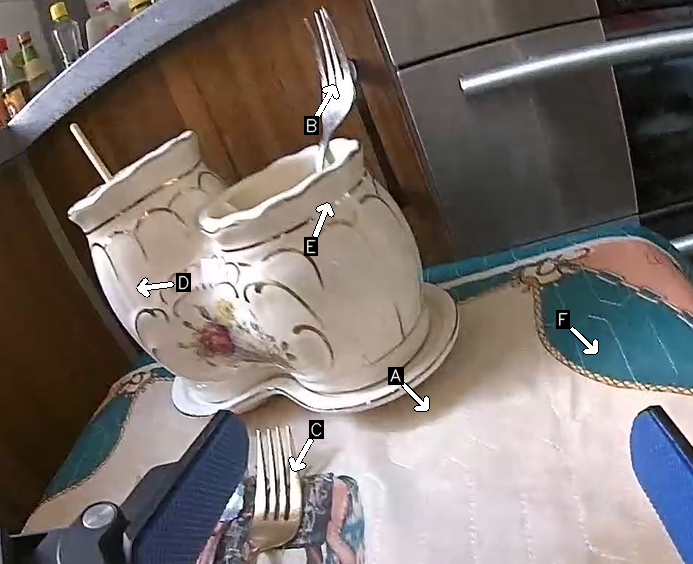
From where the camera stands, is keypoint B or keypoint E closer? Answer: Keypoint E.
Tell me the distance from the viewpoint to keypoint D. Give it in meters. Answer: 0.217 metres.
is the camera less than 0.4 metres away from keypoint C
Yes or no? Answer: Yes.
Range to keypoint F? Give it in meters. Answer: 0.194 metres.
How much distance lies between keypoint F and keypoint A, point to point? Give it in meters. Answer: 0.084 metres.
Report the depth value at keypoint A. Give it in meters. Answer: 0.216 metres.
